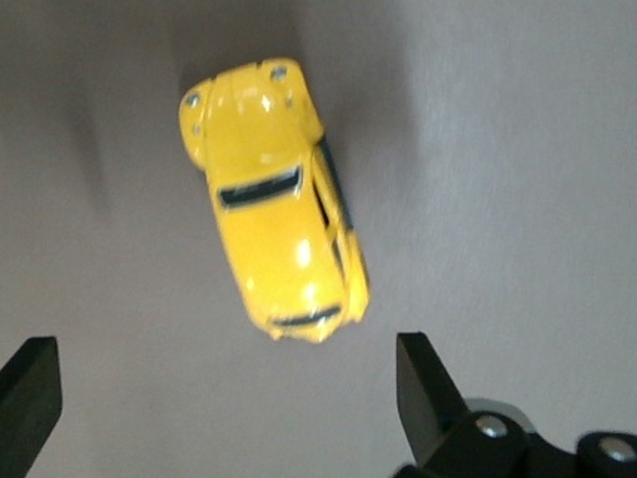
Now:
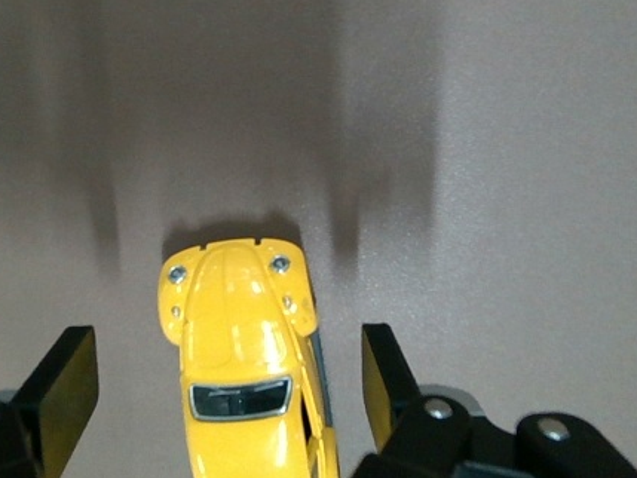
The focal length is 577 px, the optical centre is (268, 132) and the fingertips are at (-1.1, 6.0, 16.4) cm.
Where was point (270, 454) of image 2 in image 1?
[294, 235]
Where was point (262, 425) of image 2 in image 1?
[282, 208]
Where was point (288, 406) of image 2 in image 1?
[301, 188]
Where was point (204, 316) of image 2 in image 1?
[220, 130]
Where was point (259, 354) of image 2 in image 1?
[271, 151]
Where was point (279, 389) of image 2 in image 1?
[293, 177]
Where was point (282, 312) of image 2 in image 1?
[287, 113]
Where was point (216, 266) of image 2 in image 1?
[224, 88]
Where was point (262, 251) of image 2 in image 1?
[263, 69]
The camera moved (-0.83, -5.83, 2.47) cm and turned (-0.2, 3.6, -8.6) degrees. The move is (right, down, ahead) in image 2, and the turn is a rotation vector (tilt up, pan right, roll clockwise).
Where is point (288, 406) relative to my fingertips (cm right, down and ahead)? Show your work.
Same point in image 1: (301, 188)
Lens distortion: small
With the camera's turn undone = (301, 188) rotated by (0.2, -3.6, 8.6) degrees = (256, 187)
Parallax in y = 187 - 406 = -219 px
Pixels from centre = 187 - 132 = 55 px
Depth = (focal length * move down - pixels from centre * move ahead) / parallax = (577 * (-5.83) - 55 * 2.47) / (-219) = (-3363.91 - 135.85) / (-219) = -3499.76 / (-219) = 16.0 cm
Right of the camera = (x - centre x) * depth / focal length = (288 - 268) * 16.0 / 577 = 0.6 cm
Down from the camera = (y - centre y) * depth / focal length = (406 - 132) * 16.0 / 577 = 7.6 cm
From the fingertips = (right, down, depth) - fingertips = (0.6, 7.6, 16.0) - (-1.1, 6.0, 16.4) = (1.7, 1.6, -0.4) cm
Would closing now pinch that exact spot? maybe
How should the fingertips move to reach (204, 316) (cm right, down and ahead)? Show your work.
Same point in image 1: (220, 130)
Lens distortion: small
With the camera's turn undone = (220, 130) rotated by (0.2, -3.6, 8.6) degrees = (184, 118)
Parallax in y = 118 - 316 = -198 px
Pixels from centre = 118 - 132 = -14 px
Depth = (focal length * move down - pixels from centre * move ahead) / parallax = (577 * (-5.83) - (-14) * 2.47) / (-198) = (-3363.91 - (-34.58)) / (-198) = -3329.33 / (-198) = 16.8 cm
Right of the camera = (x - centre x) * depth / focal length = (204 - 268) * 16.8 / 577 = -1.9 cm
Down from the camera = (y - centre y) * depth / focal length = (316 - 132) * 16.8 / 577 = 5.4 cm
From the fingertips = (right, down, depth) - fingertips = (-1.9, 5.4, 16.8) - (-1.1, 6.0, 16.4) = (-0.8, -0.6, 0.4) cm
Would closing now pinch that exact spot? yes
